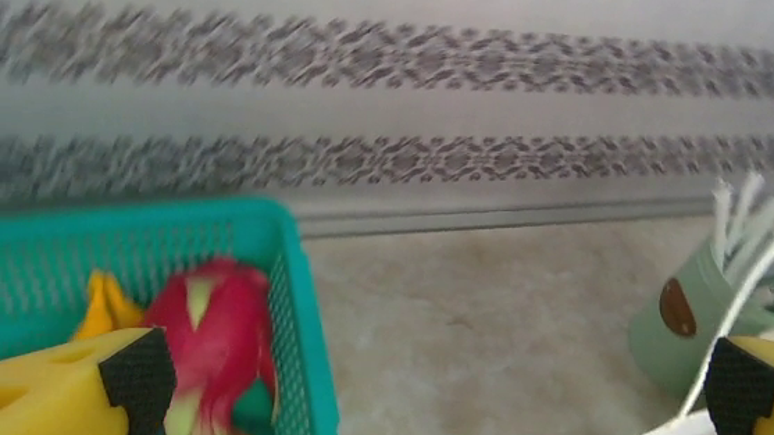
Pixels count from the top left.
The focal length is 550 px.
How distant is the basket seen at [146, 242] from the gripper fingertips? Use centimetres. 42.5
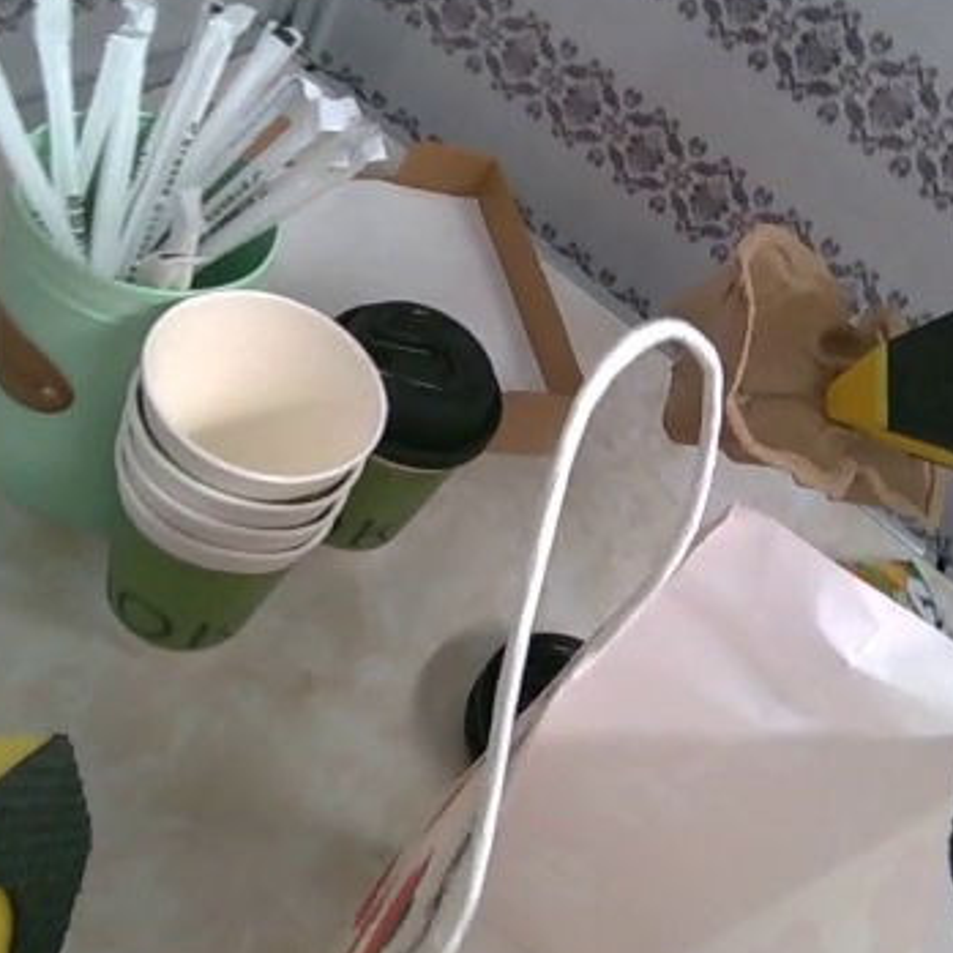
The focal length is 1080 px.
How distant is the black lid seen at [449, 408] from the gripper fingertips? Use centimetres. 37.2
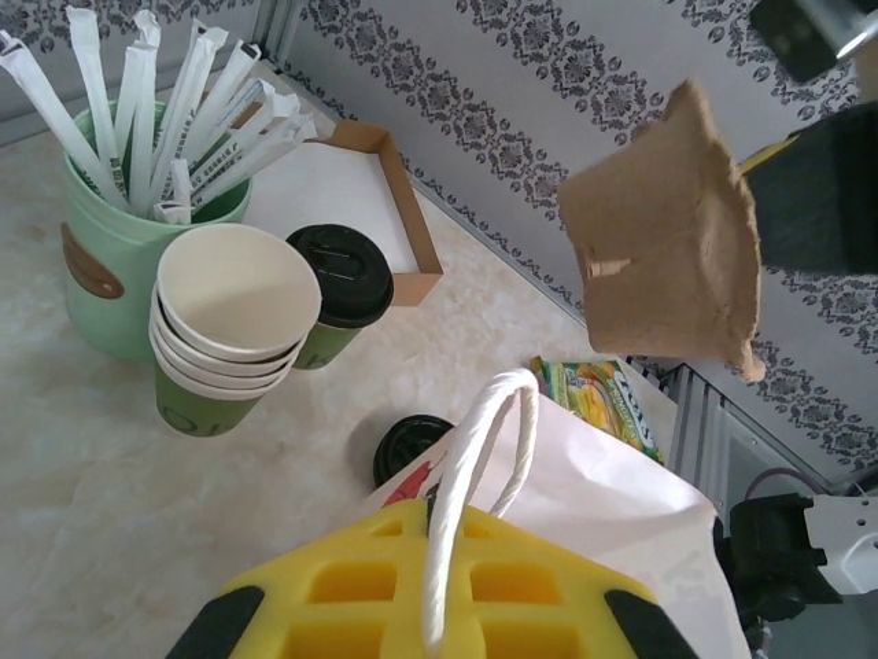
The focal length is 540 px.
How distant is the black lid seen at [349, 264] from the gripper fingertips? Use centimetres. 32.2
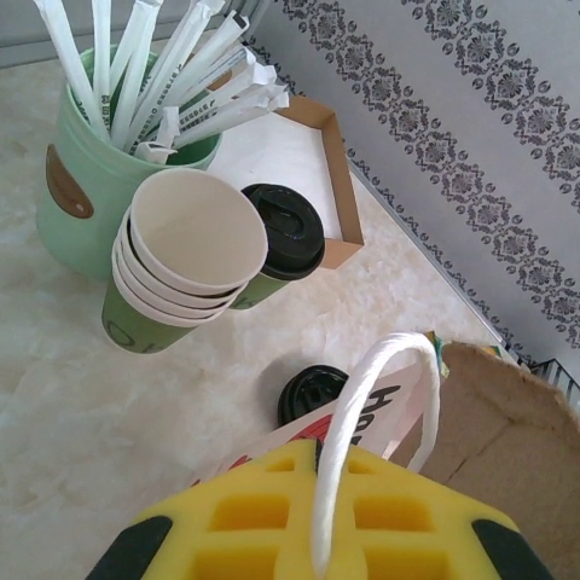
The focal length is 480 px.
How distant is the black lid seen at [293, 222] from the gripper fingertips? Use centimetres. 31.7
